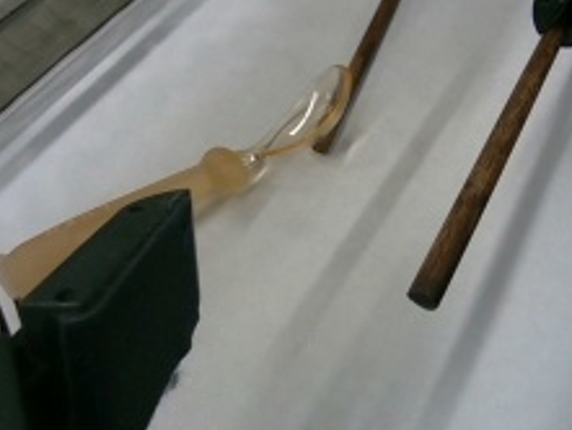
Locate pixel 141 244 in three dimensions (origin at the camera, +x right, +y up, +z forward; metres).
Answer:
(-0.020, -0.004, 0.081)

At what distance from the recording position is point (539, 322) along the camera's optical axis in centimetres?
17.0

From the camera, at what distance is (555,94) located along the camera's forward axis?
209 mm

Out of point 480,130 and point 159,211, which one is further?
point 480,130

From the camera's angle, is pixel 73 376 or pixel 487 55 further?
pixel 487 55

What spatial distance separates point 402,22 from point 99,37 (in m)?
0.126

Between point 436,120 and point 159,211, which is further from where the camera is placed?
point 436,120

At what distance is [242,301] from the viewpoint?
0.181 meters

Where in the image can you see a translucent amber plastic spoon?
[195,187]

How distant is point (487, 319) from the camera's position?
6.75 inches

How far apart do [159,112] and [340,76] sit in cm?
7.1

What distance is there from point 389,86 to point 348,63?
2.0 centimetres

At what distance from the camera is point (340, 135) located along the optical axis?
20.7 centimetres

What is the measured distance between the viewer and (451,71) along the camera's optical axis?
0.218 m

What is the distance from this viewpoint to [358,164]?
0.659 feet

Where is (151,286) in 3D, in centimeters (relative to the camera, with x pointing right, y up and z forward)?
(-1.8, -1.0, 8.2)

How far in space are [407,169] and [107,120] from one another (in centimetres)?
11.3

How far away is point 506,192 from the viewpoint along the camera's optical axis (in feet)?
0.626
